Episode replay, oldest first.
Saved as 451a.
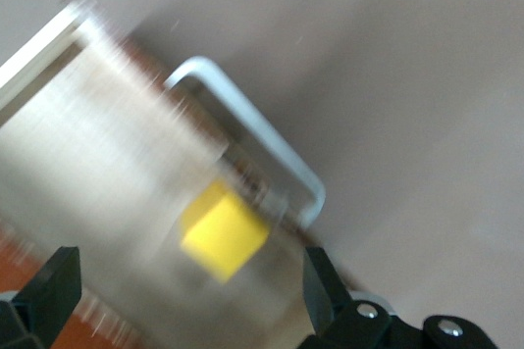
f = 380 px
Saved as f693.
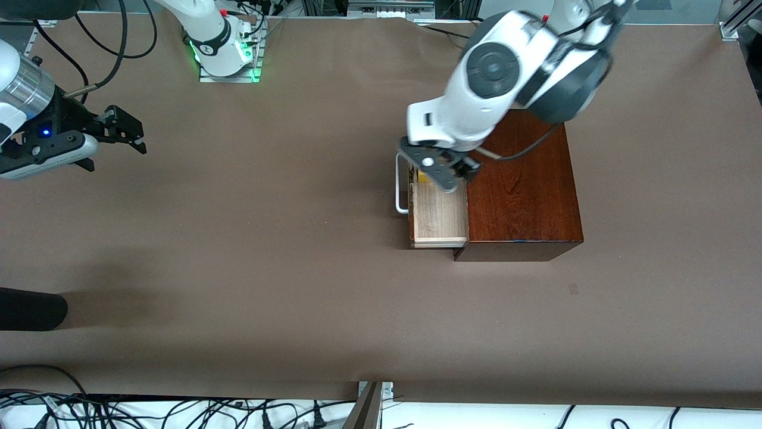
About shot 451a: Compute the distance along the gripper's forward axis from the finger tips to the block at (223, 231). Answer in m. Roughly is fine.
0.12 m
